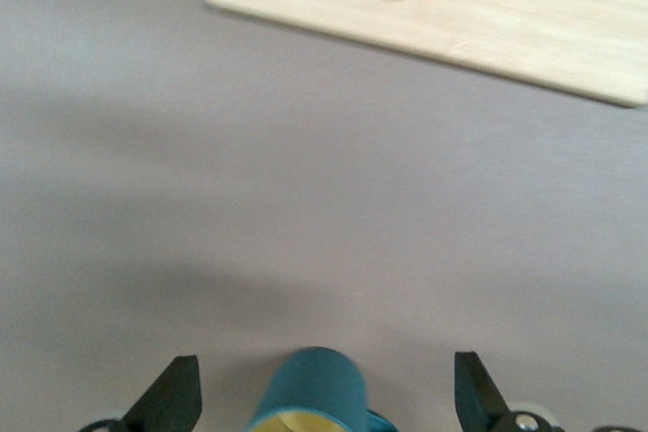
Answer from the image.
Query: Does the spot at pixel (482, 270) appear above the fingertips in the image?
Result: Yes.
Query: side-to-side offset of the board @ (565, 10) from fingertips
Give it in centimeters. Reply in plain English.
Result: Compared with the fingertips, the board @ (565, 10) sits off to the side by 15.5 centimeters to the right.
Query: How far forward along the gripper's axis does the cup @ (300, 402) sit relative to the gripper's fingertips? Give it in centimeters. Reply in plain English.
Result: Along the gripper's pointing direction, the cup @ (300, 402) lies ahead of the fingertips by 7.7 centimeters.
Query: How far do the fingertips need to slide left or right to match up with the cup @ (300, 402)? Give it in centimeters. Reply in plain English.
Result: For the fingers to line up with the cup @ (300, 402), the hand should shift 2.2 centimeters to the left.
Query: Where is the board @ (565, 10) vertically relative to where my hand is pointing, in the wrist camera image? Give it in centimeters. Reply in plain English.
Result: In end-effector coordinates, the vertical delta from the gripper's pointing axis to the board @ (565, 10) is 17.5 centimeters up.
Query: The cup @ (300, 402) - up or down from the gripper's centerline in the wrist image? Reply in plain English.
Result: From the wrist cam's viewpoint, getting the tool on the cup @ (300, 402) means going down.
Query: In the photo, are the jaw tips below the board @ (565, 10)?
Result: Yes.
